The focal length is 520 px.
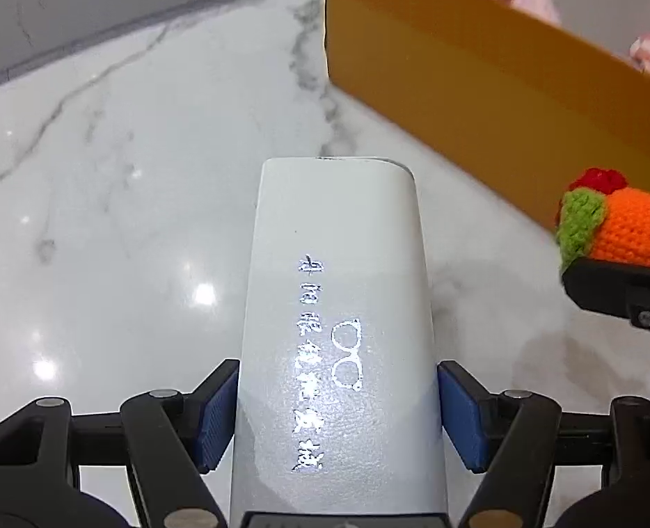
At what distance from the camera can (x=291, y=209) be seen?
0.165m

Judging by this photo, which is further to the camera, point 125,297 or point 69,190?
point 69,190

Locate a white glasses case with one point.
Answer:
[341, 324]

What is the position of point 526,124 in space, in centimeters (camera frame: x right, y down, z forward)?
(11.0, -7.6, 26.2)

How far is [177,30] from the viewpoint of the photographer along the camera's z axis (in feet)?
1.554

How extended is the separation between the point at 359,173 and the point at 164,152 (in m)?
0.217

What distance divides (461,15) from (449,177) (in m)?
0.104

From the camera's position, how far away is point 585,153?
238 mm

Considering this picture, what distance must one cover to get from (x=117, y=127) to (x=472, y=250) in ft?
0.890

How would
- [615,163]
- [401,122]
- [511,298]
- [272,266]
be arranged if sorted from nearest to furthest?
1. [272,266]
2. [615,163]
3. [511,298]
4. [401,122]

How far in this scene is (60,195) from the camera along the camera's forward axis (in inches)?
12.46

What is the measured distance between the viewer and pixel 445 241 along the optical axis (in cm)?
28.5

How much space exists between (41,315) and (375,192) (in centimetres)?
20.0

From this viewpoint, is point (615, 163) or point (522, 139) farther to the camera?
point (522, 139)

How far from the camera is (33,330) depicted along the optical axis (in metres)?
0.247

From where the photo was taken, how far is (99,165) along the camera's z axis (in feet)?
1.100

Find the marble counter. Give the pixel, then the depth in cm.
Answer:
(65, 213), 30.4 cm

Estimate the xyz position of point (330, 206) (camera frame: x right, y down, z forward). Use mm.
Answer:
(2, -18, 164)

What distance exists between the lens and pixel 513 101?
26.2 cm
